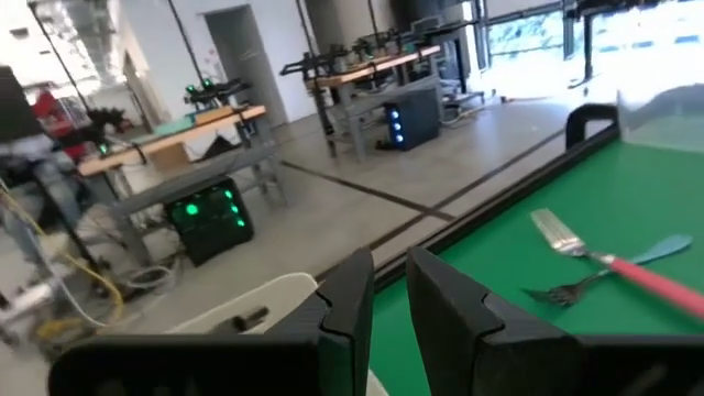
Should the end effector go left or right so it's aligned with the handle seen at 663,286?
Looks like right.
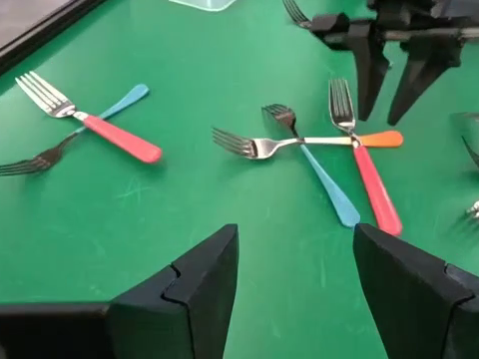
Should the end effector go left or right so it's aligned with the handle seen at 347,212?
Looks like right.
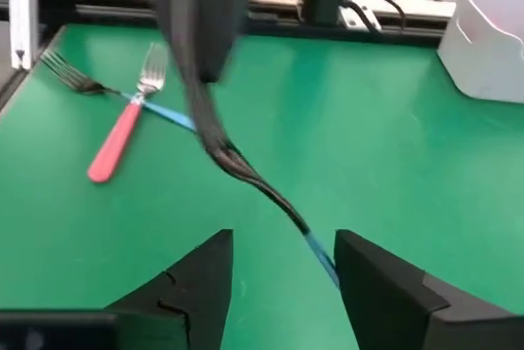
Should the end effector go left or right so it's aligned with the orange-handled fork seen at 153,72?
Looks like left.
